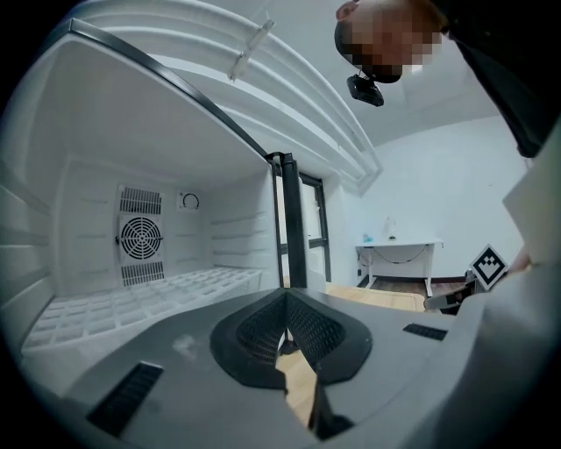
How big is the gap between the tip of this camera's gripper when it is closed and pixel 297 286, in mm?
176

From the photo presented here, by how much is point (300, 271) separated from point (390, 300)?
0.461 meters

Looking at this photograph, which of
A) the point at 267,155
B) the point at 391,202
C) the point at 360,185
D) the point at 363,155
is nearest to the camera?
the point at 267,155

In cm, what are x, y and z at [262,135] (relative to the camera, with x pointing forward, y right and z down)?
(89.6, -15.7, -68.3)

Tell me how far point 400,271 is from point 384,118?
2.628 meters

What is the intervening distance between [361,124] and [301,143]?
1.729m

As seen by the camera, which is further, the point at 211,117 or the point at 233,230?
the point at 233,230

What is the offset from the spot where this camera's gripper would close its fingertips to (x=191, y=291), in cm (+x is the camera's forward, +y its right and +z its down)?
(4.9, -14.1, 4.4)

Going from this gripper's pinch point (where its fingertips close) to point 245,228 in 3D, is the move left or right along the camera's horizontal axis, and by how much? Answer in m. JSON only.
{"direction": "left", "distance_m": 0.093}

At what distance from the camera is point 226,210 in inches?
12.52

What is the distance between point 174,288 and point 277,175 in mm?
299

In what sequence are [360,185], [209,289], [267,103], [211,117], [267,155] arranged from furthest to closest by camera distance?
1. [360,185]
2. [267,103]
3. [267,155]
4. [209,289]
5. [211,117]

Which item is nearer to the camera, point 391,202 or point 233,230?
point 233,230

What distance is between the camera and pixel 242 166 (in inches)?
10.13

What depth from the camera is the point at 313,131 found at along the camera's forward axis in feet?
3.758

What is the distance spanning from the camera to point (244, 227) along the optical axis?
0.296m

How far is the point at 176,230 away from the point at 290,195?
0.277 m

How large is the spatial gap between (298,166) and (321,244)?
40.96 inches

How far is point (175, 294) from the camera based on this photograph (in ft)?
0.473

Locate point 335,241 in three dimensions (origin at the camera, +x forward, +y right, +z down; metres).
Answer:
(1.728, 0.709, 0.229)

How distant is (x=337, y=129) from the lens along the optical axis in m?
1.087

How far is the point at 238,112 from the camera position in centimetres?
76.3

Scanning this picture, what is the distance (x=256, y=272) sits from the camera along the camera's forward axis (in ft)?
0.865

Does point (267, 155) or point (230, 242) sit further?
point (230, 242)

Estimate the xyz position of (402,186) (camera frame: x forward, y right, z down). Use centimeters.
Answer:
(171.1, 198.0, -63.8)

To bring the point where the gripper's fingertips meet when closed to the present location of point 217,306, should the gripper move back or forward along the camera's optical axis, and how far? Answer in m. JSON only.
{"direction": "back", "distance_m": 0.033}

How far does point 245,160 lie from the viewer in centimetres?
24.0
